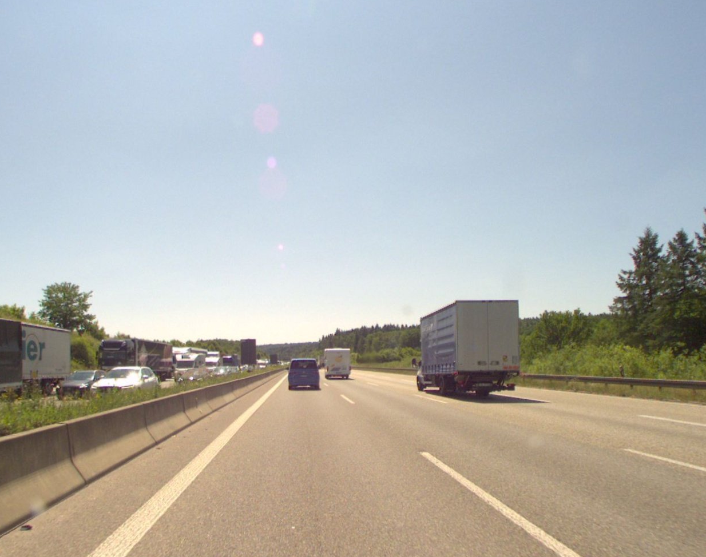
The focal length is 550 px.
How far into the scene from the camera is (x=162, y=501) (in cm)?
570

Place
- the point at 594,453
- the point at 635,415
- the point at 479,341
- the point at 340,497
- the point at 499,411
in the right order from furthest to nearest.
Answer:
the point at 479,341 > the point at 499,411 > the point at 635,415 > the point at 594,453 > the point at 340,497

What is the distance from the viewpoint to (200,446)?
9823 mm

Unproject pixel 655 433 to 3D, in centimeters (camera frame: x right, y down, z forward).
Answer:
(624, 326, 1204)

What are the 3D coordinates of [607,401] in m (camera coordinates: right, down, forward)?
(9.46, 4.72, 21.75)

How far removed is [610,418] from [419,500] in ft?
36.4

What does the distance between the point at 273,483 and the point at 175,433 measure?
5.57 m

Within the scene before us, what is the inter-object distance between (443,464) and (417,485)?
1482 millimetres

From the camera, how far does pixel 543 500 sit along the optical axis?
6038 mm

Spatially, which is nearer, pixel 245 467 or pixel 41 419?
pixel 41 419

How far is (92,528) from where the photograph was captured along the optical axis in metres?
4.73

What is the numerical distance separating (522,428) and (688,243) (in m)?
77.9

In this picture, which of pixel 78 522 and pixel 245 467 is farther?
pixel 245 467

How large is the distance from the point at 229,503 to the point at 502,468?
4.10 meters

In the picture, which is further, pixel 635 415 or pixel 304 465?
pixel 635 415

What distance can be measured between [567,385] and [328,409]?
57.5ft

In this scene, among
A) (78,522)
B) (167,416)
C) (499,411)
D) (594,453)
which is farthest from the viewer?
(499,411)

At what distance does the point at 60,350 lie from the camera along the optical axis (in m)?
31.3

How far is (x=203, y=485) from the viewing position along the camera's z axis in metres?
6.63

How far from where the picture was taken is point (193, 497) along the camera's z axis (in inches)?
235

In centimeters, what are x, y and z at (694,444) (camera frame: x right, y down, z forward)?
(607, 301, 1041)

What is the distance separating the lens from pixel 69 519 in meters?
4.97

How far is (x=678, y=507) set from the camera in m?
5.89
